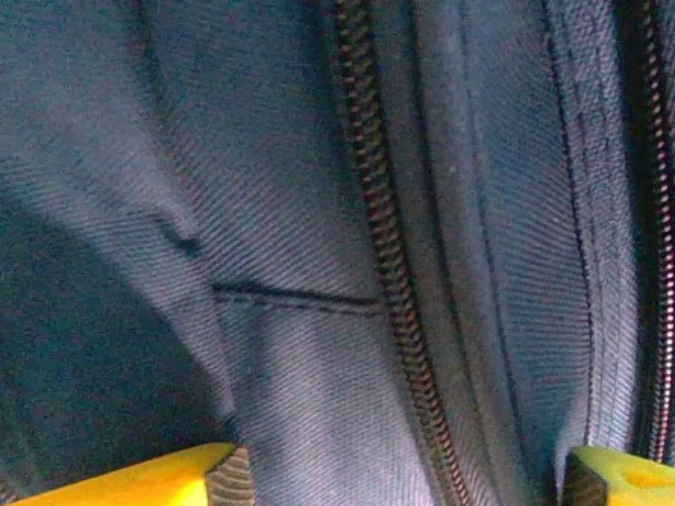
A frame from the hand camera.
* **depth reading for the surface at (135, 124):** 3.3 in
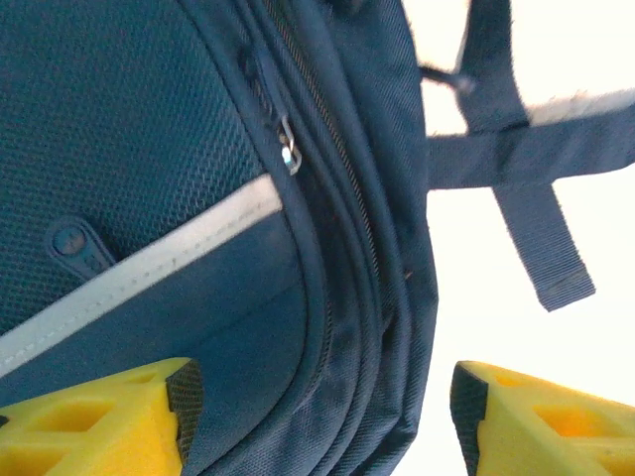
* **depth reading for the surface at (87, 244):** 4.0 in
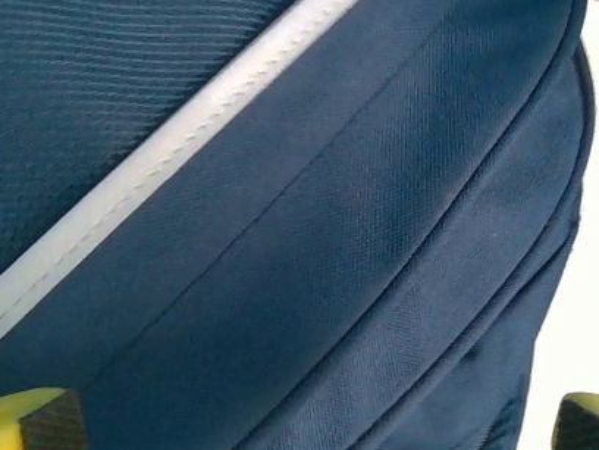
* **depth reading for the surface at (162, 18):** 5.1 in
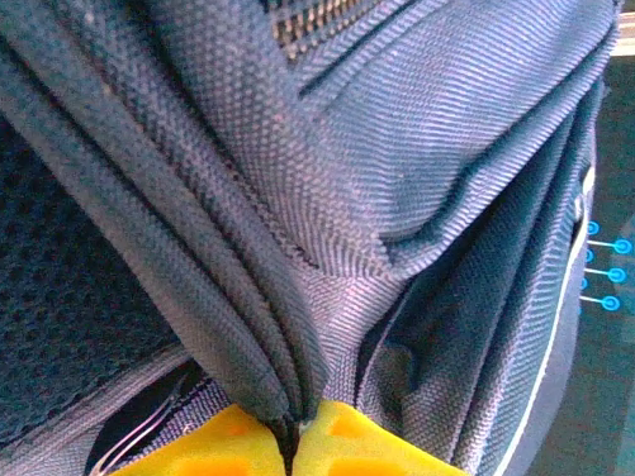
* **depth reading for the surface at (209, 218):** 2.6 in
